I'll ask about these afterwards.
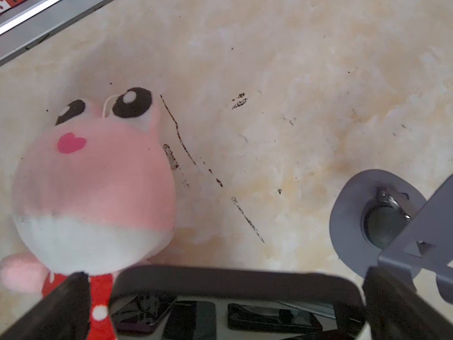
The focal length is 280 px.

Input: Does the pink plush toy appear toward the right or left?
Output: Left
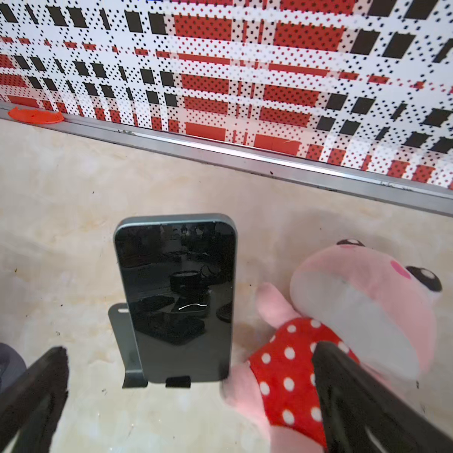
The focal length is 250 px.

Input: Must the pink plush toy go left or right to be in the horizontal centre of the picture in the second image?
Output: Left
